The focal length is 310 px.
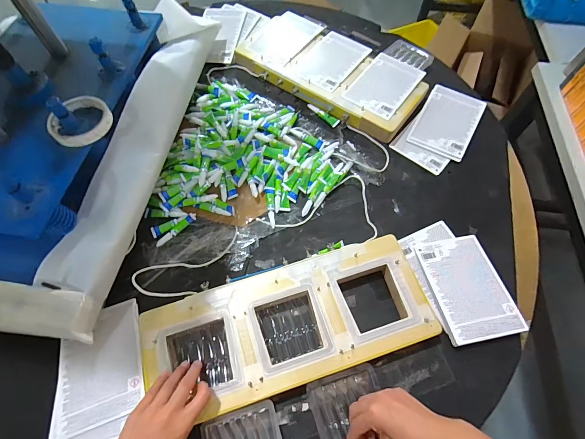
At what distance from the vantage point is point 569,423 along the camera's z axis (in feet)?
3.447

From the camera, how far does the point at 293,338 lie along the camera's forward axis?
1.527ft

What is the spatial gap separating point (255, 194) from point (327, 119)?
0.806ft

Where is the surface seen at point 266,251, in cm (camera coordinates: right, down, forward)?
(-4.7, 5.7, 55.6)

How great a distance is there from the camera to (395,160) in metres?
0.639

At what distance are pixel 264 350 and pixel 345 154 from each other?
1.325 ft

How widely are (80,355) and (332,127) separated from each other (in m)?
0.607

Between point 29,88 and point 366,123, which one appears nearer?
point 29,88

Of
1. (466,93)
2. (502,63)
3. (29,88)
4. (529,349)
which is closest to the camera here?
(29,88)

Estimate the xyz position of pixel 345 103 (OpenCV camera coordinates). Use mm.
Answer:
(110, -244, 664)

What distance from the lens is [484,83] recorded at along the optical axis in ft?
4.981

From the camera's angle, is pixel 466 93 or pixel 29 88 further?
pixel 466 93

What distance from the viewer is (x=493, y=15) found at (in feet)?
4.347

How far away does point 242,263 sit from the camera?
1.789 ft

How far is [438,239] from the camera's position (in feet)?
1.859

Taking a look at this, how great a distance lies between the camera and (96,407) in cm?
42.6

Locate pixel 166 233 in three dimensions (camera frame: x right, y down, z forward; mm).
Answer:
(-227, 26, 562)

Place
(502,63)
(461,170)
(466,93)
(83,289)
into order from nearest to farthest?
1. (83,289)
2. (461,170)
3. (466,93)
4. (502,63)

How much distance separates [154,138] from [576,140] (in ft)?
2.754

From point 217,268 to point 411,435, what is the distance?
36.0 centimetres

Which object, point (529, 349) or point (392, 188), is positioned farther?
point (529, 349)

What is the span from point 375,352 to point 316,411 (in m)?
0.116

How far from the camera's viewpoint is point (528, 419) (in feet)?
3.487
